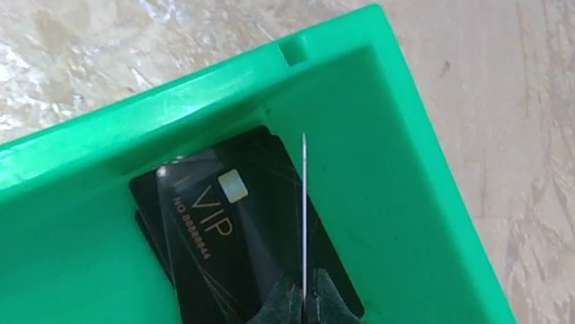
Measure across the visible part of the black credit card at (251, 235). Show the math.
Physical size ≈ 5.6 cm
Edges: (164, 268), (300, 217)
Size in pixels = √((300 − 164)² + (268 − 217)²) = 145 px
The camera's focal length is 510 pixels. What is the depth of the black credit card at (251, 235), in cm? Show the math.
Distance from the camera = focal length × physical size ÷ size in pixels = 510 × 5.6 ÷ 145 = 19.7 cm
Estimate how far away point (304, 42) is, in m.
0.13
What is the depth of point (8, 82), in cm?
16.9
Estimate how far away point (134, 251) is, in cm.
18.3
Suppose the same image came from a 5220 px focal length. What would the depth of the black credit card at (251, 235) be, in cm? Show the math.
Distance from the camera = focal length × physical size ÷ size in pixels = 5220 × 5.6 ÷ 145 = 201.6 cm
